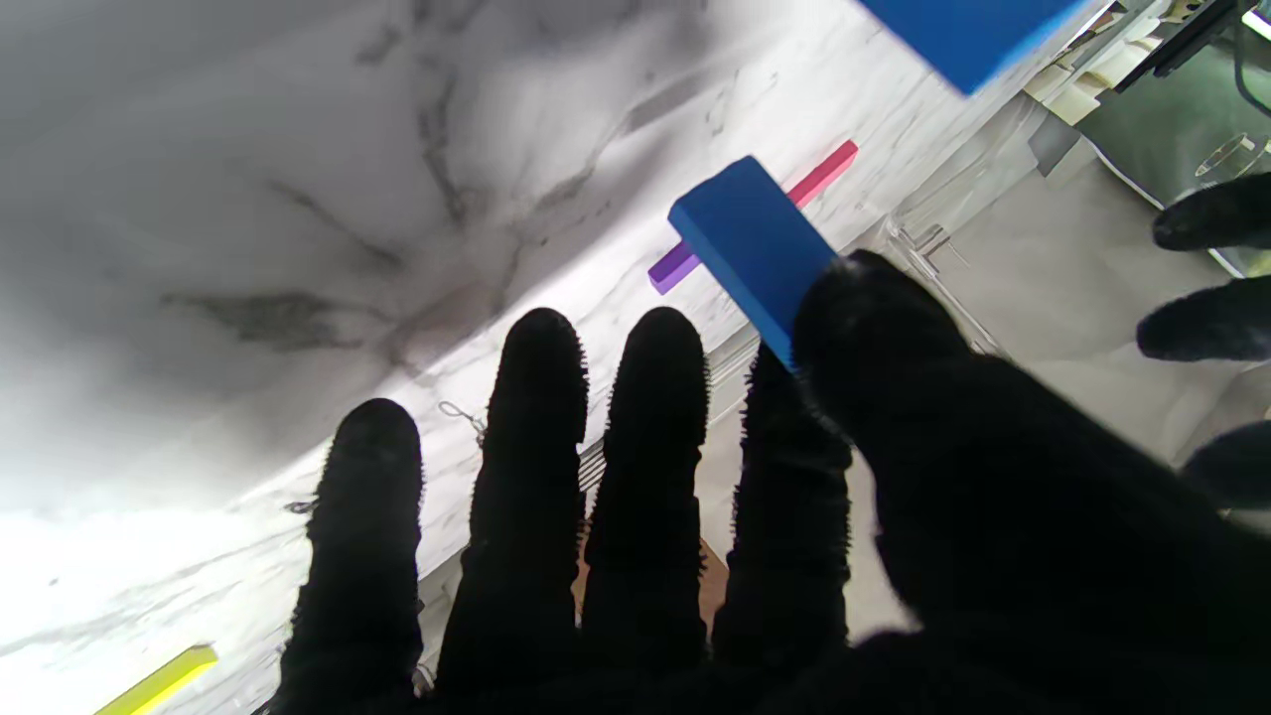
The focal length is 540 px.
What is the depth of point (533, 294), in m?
0.142
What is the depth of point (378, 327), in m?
0.103
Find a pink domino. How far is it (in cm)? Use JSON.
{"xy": [831, 170], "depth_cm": 24.6}
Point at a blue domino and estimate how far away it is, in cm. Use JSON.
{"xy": [766, 254], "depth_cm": 10.1}
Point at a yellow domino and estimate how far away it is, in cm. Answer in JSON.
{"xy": [170, 678], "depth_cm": 18.4}
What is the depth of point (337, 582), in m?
0.103
